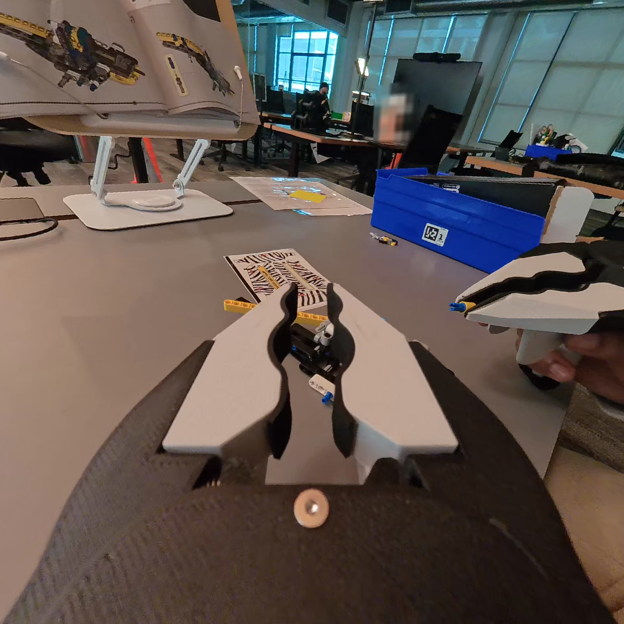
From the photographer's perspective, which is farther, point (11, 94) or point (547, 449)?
point (11, 94)

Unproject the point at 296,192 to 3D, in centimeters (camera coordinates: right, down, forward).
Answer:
(-3.8, -29.8, 71.9)

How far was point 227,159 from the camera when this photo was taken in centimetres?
450.9

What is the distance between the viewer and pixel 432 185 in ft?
1.561

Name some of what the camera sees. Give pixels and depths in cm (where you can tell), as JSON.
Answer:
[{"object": "black lego assembly", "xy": [311, 350], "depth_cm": 24.1}, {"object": "white stand", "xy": [147, 206], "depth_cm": 47.4}, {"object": "blue pin", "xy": [327, 399]}, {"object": "open instruction book", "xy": [102, 58], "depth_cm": 30.3}, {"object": "yellow beam", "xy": [237, 305], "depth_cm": 26.4}, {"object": "zebra-striped sticker sheet", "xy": [278, 272], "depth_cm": 37.7}]

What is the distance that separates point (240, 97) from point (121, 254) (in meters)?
0.313

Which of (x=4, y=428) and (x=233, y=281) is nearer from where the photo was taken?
(x=4, y=428)

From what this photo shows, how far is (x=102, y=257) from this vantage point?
346 millimetres

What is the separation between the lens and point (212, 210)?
0.514 meters

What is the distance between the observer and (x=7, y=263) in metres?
0.309

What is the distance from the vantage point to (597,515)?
7.50 inches

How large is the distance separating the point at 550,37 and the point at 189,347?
7.846m

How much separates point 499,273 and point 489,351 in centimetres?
14.8

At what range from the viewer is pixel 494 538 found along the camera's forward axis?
4.7 cm

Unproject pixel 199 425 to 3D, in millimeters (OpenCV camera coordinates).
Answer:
(-26, 26, 68)

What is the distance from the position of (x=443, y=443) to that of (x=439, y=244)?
50.1 cm

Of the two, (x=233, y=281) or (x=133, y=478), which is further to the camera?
(x=233, y=281)

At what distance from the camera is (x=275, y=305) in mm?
113
